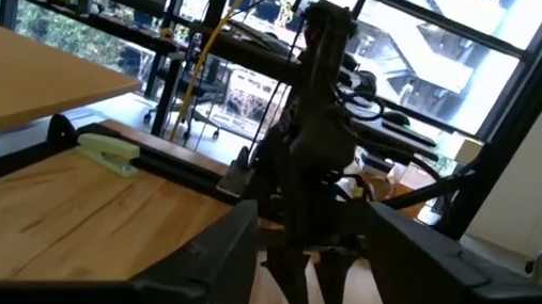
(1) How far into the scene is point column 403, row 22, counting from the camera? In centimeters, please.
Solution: 296
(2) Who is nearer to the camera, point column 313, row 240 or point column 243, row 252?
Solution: point column 243, row 252
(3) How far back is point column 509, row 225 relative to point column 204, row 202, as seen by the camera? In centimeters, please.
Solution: 228
